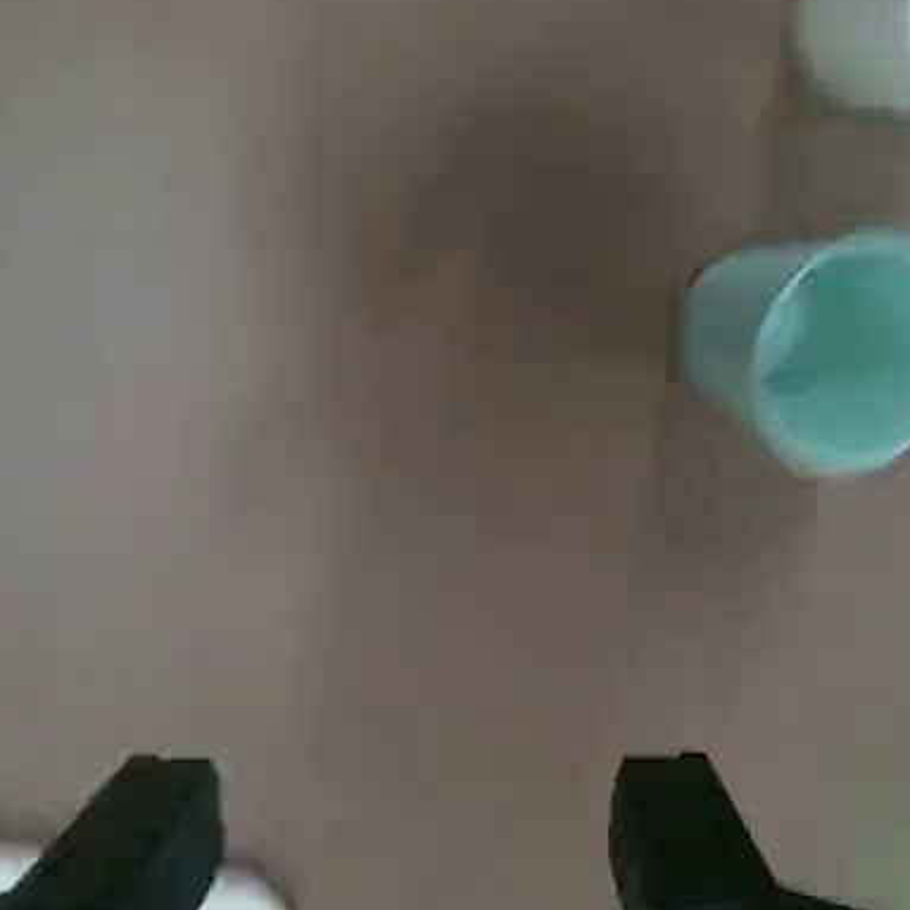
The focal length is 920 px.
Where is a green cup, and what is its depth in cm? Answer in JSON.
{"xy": [832, 345], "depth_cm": 35.2}
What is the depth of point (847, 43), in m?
0.312
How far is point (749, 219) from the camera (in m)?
0.360
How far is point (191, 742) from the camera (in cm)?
37.1
